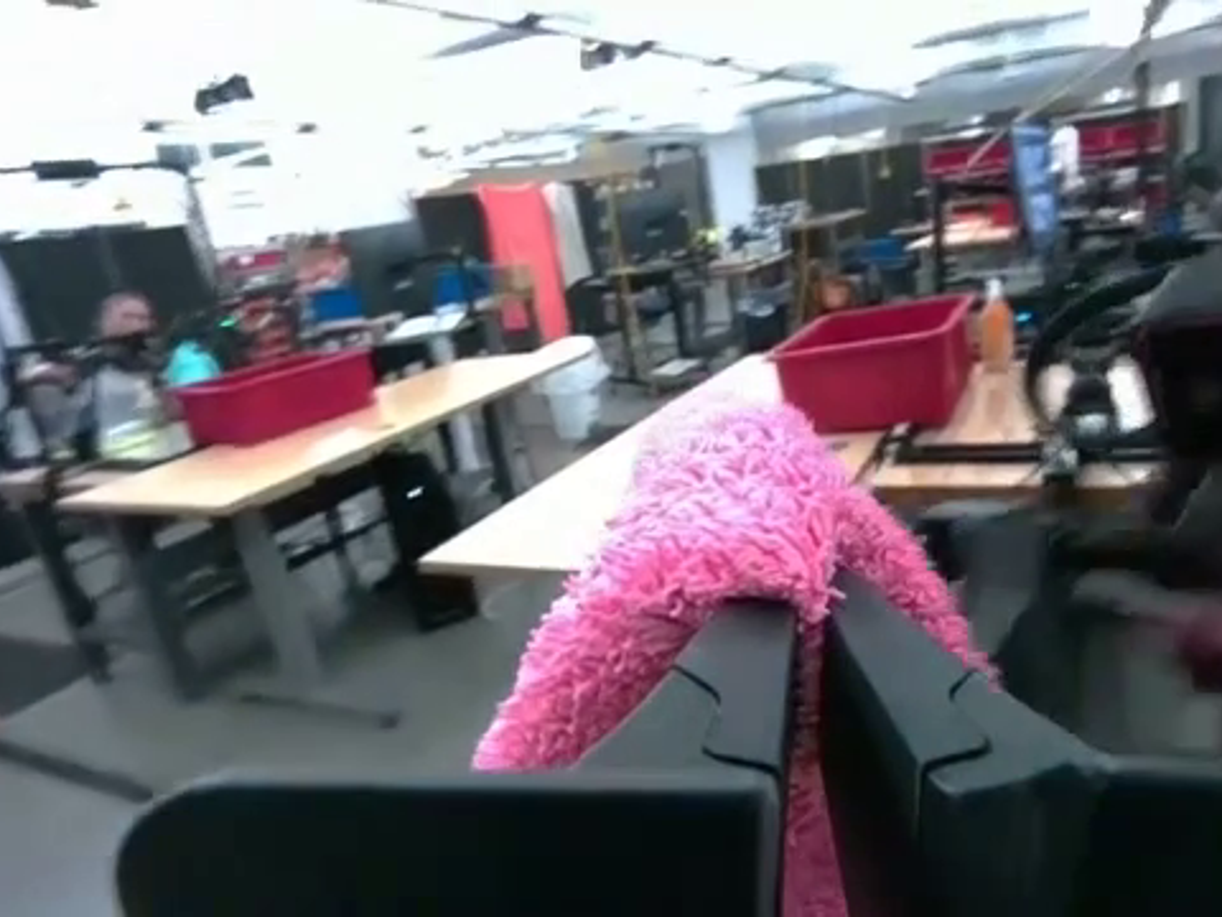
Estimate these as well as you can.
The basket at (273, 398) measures 0.8 ft across.
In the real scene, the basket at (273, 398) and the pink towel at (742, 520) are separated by 10.6 ft, point to point.
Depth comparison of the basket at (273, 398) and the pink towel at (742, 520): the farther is the basket.
